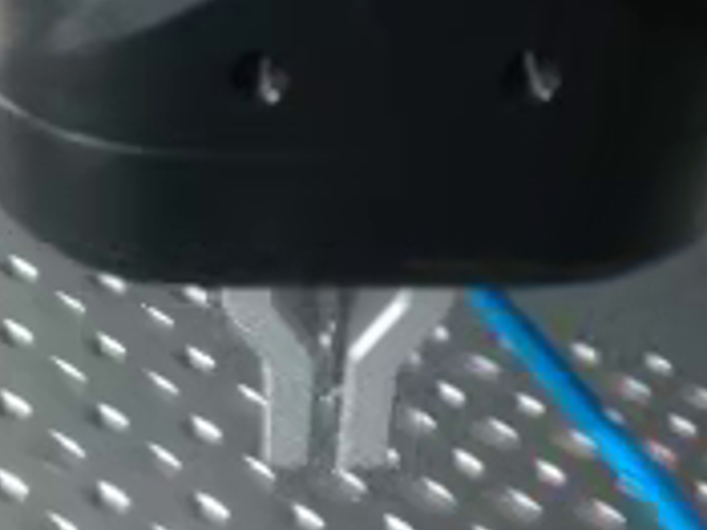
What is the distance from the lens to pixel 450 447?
27.4cm

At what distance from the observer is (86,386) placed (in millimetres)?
253

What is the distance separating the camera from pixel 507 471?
0.274 metres

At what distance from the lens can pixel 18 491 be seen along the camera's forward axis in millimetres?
230

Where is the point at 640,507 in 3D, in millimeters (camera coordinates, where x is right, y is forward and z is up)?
(64, 280, -55)

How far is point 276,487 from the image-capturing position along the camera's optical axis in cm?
25.0

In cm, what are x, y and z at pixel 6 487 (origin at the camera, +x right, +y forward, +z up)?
(-6.7, 23.1, -4.3)

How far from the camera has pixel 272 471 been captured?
253 mm

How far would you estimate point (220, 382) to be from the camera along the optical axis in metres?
0.266

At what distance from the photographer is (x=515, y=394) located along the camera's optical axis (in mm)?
294

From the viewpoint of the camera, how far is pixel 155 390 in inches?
10.25

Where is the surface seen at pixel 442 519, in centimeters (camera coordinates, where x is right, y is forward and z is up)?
(1.9, 25.8, -5.4)
